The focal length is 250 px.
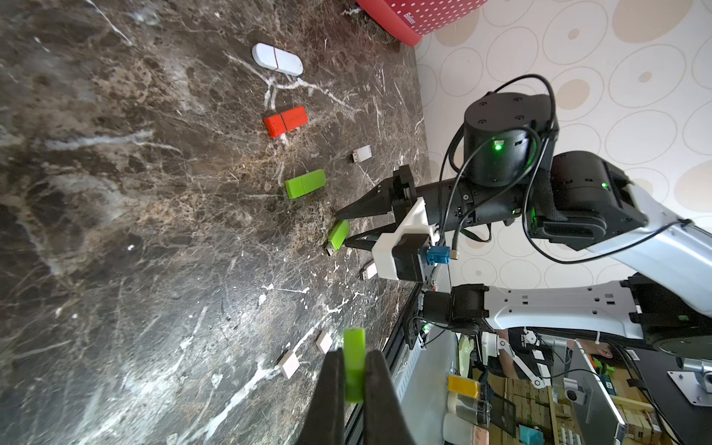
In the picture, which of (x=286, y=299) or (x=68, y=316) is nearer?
(x=68, y=316)

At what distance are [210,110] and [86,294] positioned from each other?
13.5cm

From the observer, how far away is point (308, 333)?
274mm

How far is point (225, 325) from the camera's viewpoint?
7.75 inches

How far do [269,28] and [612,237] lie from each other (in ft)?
1.22

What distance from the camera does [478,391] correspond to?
73.1 centimetres

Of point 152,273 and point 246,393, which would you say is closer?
point 152,273

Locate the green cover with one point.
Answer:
(354, 340)

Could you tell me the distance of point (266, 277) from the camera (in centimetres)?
23.1

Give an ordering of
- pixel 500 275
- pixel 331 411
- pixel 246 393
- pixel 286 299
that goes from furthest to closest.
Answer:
pixel 500 275
pixel 286 299
pixel 246 393
pixel 331 411

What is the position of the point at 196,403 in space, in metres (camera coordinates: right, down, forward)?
(-0.111, 0.120, 0.177)

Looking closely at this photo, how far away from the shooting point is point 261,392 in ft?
0.73

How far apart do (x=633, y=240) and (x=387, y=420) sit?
300mm

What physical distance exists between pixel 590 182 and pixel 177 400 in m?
0.37

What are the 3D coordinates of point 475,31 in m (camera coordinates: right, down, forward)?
(0.300, -0.437, 0.607)

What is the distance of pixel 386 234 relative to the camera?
0.22 meters

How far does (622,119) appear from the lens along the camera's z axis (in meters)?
0.54

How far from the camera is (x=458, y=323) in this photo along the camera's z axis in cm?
49.9
